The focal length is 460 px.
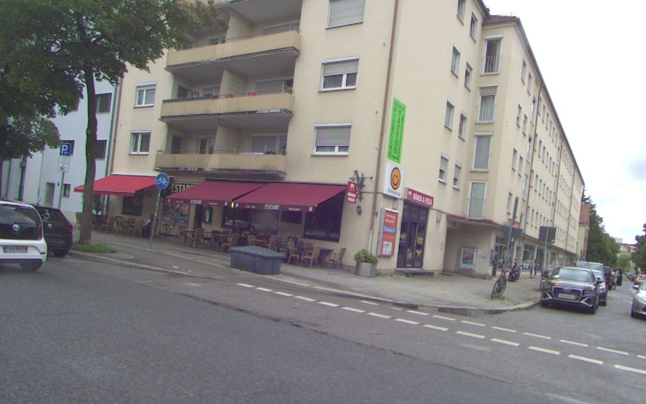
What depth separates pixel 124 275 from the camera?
12.0m

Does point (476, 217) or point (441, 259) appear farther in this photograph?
point (476, 217)

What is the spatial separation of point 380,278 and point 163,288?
357 inches

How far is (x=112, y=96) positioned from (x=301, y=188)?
17.2 meters

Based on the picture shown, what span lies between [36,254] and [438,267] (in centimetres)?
1823

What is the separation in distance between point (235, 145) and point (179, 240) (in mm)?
5652

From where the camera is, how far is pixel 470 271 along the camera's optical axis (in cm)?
2530

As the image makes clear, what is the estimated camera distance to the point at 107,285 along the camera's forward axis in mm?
9947

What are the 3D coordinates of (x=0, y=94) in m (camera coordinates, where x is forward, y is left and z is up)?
(18.66, 11.95, 3.78)

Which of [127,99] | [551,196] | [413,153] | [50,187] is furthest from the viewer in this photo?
[551,196]

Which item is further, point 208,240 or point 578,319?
point 208,240

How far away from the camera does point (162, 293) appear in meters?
9.83

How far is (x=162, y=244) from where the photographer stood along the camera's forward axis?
72.7 ft

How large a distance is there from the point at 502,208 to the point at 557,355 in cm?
2039

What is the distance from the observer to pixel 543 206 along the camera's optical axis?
39521mm

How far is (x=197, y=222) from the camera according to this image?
999 inches

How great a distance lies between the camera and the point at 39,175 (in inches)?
1411

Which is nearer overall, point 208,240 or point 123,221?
point 208,240

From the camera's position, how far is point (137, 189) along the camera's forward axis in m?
24.6

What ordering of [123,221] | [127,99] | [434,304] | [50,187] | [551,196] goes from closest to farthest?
1. [434,304]
2. [123,221]
3. [127,99]
4. [50,187]
5. [551,196]

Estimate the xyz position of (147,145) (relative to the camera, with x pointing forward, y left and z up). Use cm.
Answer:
(2904, 1050, 317)

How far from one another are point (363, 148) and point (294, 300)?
964 centimetres

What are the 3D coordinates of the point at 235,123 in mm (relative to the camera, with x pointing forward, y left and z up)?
(24388, 4432, 3826)
